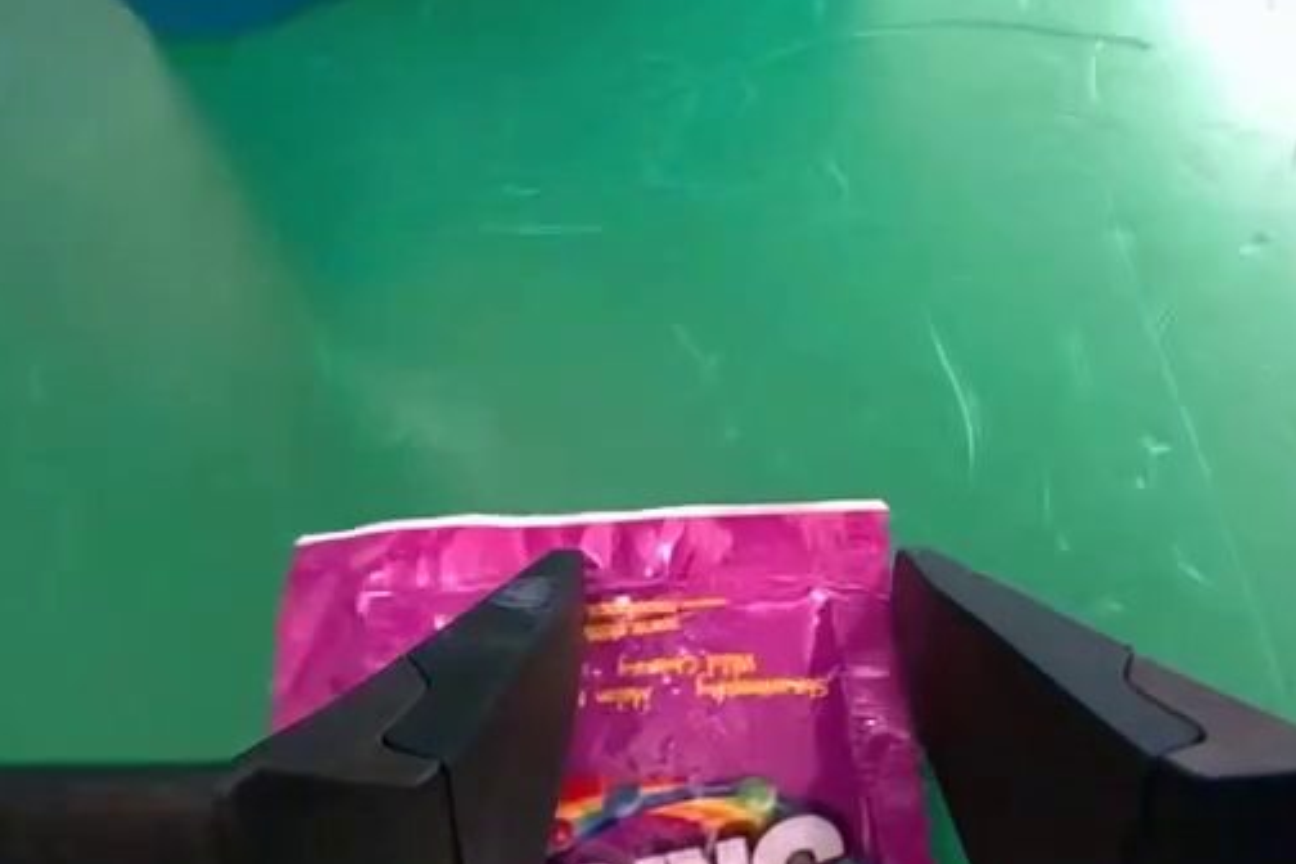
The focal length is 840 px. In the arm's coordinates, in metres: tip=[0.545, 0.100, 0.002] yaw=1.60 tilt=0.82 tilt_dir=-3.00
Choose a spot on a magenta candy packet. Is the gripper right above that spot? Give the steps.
Magenta candy packet: at (723, 561)
Where the gripper would land: (758, 596)
Gap right in the picture: about -0.004 m
Gap up in the picture: about 0.004 m
Picture right, in the arm's axes = (cos(yaw), sin(yaw)) = (cos(1.60), sin(1.60)) = (-0.029, 1.000)
Picture up, in the arm's axes = (-sin(yaw), cos(yaw)) = (-1.000, -0.029)
Move = gap right * picture right + gap up * picture up = -0.004 * (-0.029, 1.000) + 0.004 * (-1.000, -0.029) = (-0.004, -0.004) m
Goal = tip + move = (0.545, 0.100) + (-0.004, -0.004) = (0.541, 0.096) m
Length of the move = sqrt((-0.004)^2 + (-0.004)^2) = 0.006 m
Lined up (within 0.02 m)? 0.006 < 0.02, so yes
